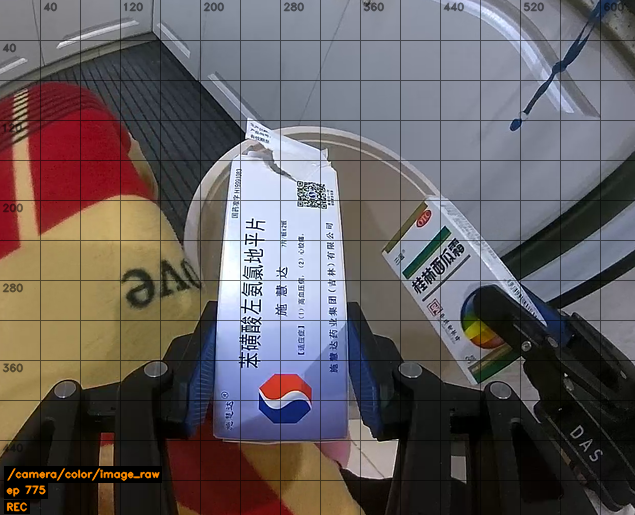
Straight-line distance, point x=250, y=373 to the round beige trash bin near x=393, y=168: 11.2 in.
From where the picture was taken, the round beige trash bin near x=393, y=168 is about 12.8 in away.
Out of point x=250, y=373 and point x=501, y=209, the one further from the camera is point x=501, y=209.
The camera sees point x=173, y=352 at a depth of 3.3 in.
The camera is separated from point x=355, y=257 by 17.6 in.
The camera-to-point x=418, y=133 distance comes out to 17.2 in.
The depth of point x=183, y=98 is 33.1 in.
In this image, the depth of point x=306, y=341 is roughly 4.2 in.
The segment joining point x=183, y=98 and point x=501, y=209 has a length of 36.5 in.
